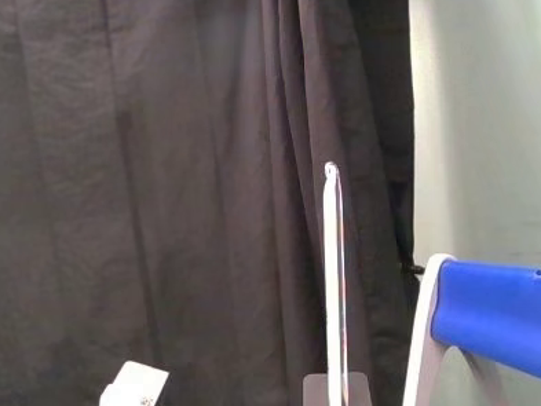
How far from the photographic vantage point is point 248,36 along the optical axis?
1.167 m

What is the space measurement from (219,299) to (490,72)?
70.9 centimetres

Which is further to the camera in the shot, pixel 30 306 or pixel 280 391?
pixel 30 306

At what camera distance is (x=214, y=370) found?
1152mm

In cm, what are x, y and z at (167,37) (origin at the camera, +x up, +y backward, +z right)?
(35.6, -117.3, -22.1)

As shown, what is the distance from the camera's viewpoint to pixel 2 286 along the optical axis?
1174 mm

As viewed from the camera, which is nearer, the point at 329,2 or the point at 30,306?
the point at 329,2

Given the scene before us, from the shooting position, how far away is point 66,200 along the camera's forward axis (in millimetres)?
1172

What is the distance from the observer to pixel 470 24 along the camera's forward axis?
1.047 meters

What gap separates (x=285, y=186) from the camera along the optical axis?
100.2 centimetres

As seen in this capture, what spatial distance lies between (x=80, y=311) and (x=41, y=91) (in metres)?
0.475

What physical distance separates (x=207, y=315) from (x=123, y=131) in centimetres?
43.0

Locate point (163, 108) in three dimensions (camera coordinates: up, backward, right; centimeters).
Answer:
(20.4, -117.2, -22.8)

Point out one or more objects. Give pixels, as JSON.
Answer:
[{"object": "thermometer", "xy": [332, 310]}]

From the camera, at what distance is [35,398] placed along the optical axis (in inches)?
45.97

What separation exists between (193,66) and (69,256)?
48.1cm

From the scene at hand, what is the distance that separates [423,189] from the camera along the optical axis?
4.357 ft

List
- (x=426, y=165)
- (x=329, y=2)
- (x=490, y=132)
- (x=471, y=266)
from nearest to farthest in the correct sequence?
(x=471, y=266) < (x=329, y=2) < (x=490, y=132) < (x=426, y=165)
